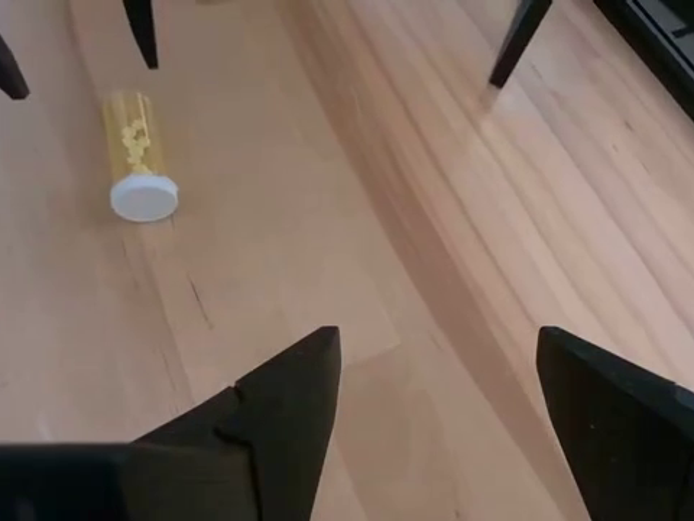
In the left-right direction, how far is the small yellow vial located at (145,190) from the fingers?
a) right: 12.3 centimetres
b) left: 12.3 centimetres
b)

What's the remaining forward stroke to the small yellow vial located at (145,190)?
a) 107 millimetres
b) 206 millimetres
a)

